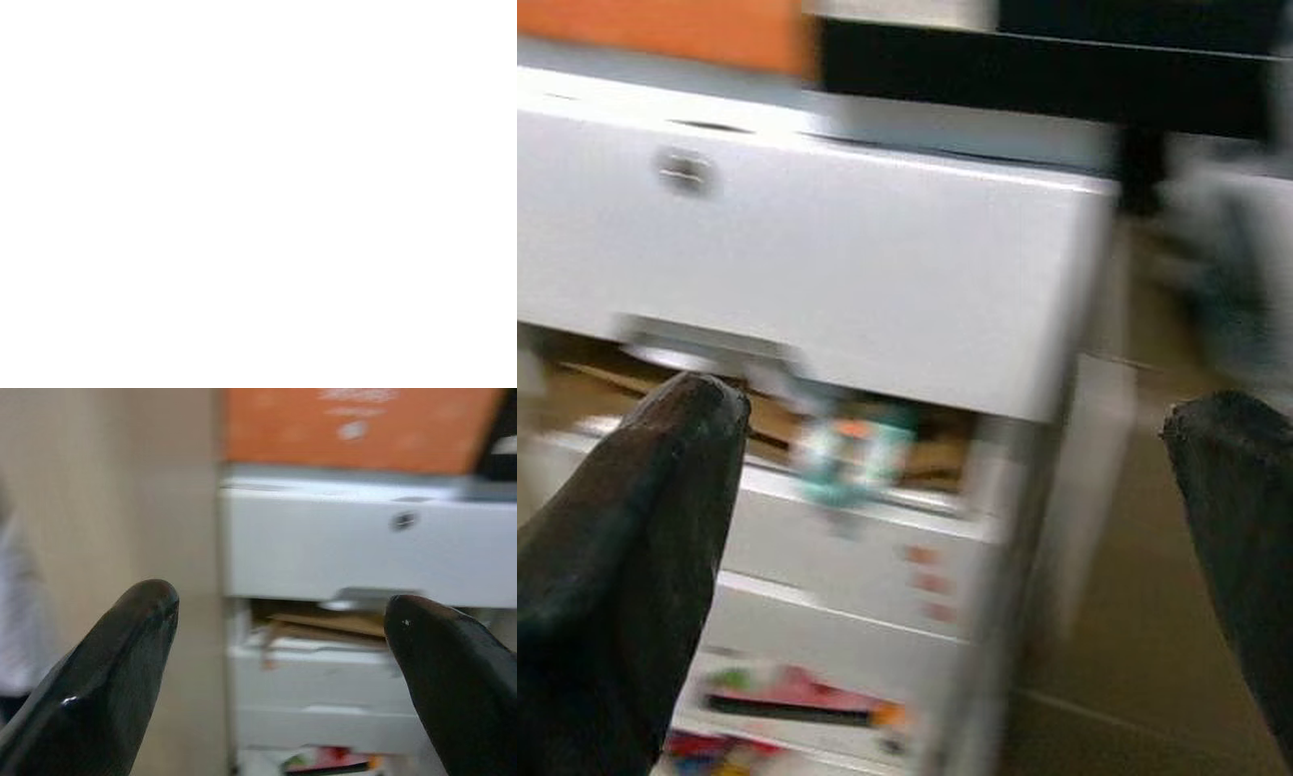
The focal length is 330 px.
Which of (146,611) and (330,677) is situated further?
(330,677)

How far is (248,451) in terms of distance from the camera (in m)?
0.365

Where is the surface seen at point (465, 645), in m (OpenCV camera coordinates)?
(0.041, 0.013, 0.067)

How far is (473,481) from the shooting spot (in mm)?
350

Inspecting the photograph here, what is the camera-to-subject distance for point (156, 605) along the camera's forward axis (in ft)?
0.265

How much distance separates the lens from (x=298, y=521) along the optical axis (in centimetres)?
38.9

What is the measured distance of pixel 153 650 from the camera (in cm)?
7.9

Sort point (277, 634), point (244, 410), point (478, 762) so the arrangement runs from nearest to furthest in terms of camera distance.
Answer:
point (478, 762), point (244, 410), point (277, 634)

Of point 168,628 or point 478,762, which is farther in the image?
point 168,628

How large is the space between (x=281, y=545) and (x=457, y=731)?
0.346 m

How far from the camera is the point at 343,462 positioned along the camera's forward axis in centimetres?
36.2

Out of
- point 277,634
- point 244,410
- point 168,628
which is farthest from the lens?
point 277,634

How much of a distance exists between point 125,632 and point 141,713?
2.1 cm

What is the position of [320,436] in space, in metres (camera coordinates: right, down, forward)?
(0.062, -0.155, 0.348)

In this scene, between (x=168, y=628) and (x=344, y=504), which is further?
(x=344, y=504)

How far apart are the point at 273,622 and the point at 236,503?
0.207 m

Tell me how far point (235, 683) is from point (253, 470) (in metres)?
0.376

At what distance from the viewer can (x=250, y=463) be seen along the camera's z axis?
0.372 m

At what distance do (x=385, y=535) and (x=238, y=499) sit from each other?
17.9 centimetres

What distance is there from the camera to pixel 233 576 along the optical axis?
1.433 feet

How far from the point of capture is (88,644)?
6.5cm

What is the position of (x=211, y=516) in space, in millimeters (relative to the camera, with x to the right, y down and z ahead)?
(-56, -73, 371)
